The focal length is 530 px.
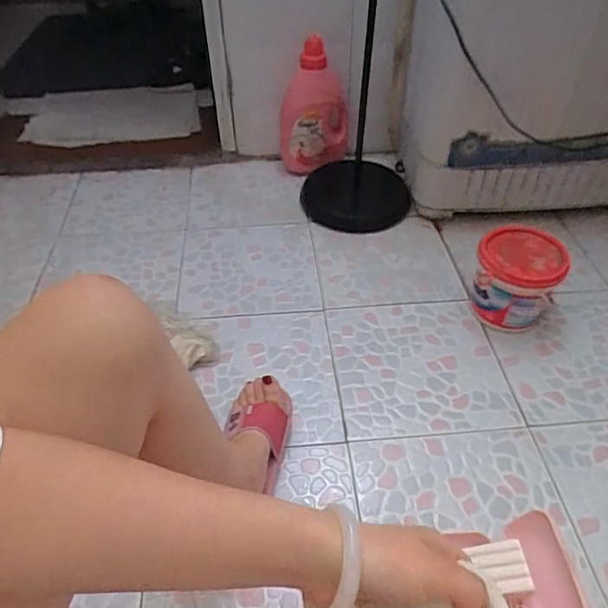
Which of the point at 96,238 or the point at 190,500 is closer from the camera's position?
the point at 190,500

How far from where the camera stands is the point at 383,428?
2.777ft

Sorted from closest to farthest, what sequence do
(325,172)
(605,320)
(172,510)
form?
(172,510)
(605,320)
(325,172)

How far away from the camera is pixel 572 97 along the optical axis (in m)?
1.01

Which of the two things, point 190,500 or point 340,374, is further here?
point 340,374

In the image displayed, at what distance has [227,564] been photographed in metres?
0.31

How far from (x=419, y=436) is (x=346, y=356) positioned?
186 millimetres

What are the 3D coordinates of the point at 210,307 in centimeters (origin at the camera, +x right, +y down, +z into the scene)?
(-17.9, 0.6, 100.4)

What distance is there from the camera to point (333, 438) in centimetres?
82.1

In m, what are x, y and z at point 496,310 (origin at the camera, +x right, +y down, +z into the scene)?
(0.346, 0.012, 0.945)

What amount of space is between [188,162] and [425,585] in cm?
114.7

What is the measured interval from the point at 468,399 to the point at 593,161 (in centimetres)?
59.3

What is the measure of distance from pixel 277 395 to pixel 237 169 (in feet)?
2.16

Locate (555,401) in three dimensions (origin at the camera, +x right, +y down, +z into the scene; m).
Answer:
(0.419, 0.162, 0.877)

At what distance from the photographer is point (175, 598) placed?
0.67 m

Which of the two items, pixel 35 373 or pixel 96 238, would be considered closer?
pixel 35 373

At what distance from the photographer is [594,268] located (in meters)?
1.09

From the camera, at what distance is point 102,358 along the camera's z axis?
0.33 meters

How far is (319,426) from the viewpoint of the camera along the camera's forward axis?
2.757 ft

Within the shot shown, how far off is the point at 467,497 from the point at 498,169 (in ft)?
2.21

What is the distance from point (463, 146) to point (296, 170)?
0.39 m

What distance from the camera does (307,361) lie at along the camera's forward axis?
0.93m

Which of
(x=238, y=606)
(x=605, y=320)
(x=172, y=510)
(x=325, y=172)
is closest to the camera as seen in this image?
(x=172, y=510)
